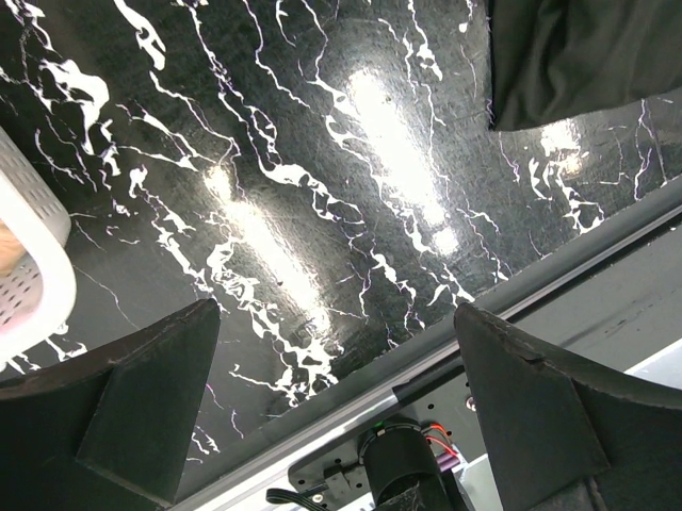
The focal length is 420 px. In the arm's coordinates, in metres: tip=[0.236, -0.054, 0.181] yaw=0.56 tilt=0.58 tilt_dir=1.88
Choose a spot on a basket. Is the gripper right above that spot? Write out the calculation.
Basket: pixel (38, 290)
Going straight down, the gripper lands at: (303, 215)
Error right in the image ≈ -0.146 m
Error up in the image ≈ -0.020 m
Image right, in the arm's axes = (cos(yaw), sin(yaw)) = (cos(0.56), sin(0.56)) = (0.847, 0.531)
Image up, in the arm's axes = (-sin(yaw), cos(yaw)) = (-0.531, 0.847)
Move = error right × image right + error up × image up = -0.146 × (0.847, 0.531) + (-0.020) × (-0.531, 0.847) = (-0.113, -0.094) m
New position = tip + move = (0.236, -0.054) + (-0.113, -0.094) = (0.123, -0.148) m
Distance to move = √((-0.113)² + (-0.094)²) = 0.147 m
Lined up (within 0.02 m)? 0.147 ≥ 0.02, so no
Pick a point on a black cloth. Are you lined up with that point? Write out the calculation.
Black cloth: pixel (569, 58)
Going straight down, the gripper lands at: (303, 215)
Error right in the image ≈ 0.188 m
Error up in the image ≈ 0.113 m
Image right, in the arm's axes = (cos(yaw), sin(yaw)) = (cos(0.56), sin(0.56)) = (0.847, 0.531)
Image up, in the arm's axes = (-sin(yaw), cos(yaw)) = (-0.531, 0.847)
Move = error right × image right + error up × image up = 0.188 × (0.847, 0.531) + 0.113 × (-0.531, 0.847) = (0.099, 0.196) m
New position = tip + move = (0.236, -0.054) + (0.099, 0.196) = (0.335, 0.142) m
Distance to move = √(0.099² + 0.196²) = 0.220 m
Lined up (within 0.02 m)? 0.220 ≥ 0.02, so no
